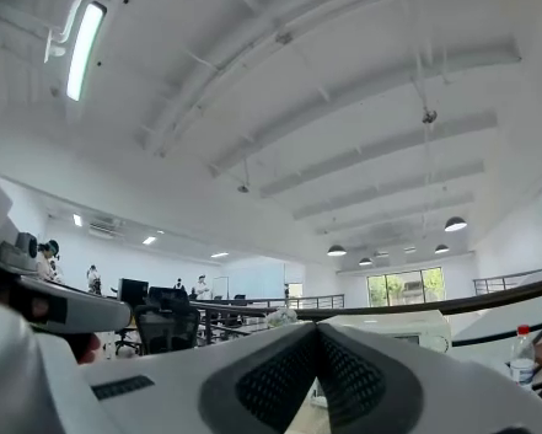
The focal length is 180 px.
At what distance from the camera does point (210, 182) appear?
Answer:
4.22 metres
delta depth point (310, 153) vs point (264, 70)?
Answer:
1.39 metres
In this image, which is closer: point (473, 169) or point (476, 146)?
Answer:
Point (476, 146)
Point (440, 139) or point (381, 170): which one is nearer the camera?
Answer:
Point (440, 139)
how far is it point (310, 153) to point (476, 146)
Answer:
3.41 metres
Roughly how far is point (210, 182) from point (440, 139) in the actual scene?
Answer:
4.67 metres
